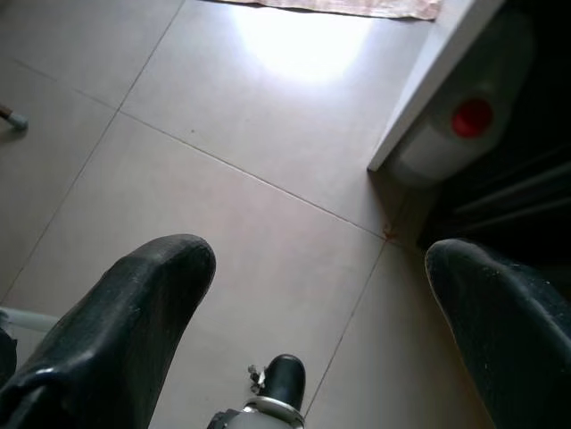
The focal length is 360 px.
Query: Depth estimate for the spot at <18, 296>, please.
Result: Approximately 65.6cm.
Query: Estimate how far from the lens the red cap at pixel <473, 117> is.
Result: Approximately 42.3cm.
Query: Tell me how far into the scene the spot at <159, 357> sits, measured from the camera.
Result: Approximately 7.4cm.
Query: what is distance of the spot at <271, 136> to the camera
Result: Approximately 68.6cm.
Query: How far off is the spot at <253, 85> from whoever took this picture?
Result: Approximately 70.5cm.
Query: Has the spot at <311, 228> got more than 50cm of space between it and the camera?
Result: Yes.
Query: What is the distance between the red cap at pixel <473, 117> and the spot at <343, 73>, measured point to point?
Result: Approximately 33.6cm.
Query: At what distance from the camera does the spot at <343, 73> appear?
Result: Approximately 69.9cm.
